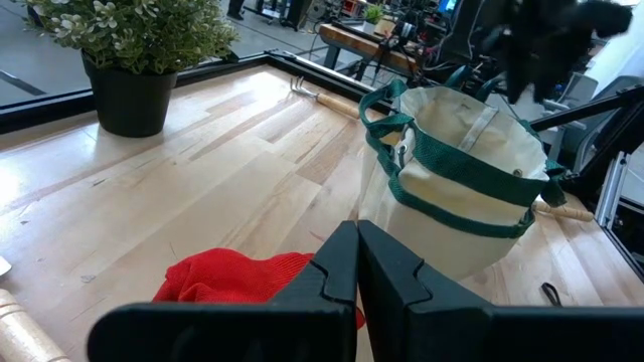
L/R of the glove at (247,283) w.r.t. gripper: Left.
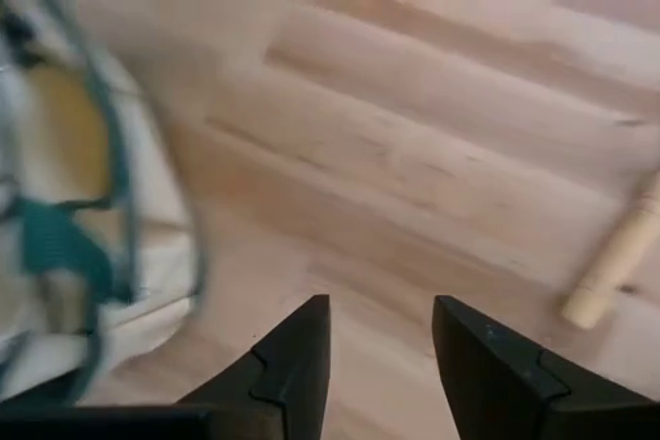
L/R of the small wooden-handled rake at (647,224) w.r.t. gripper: Right.
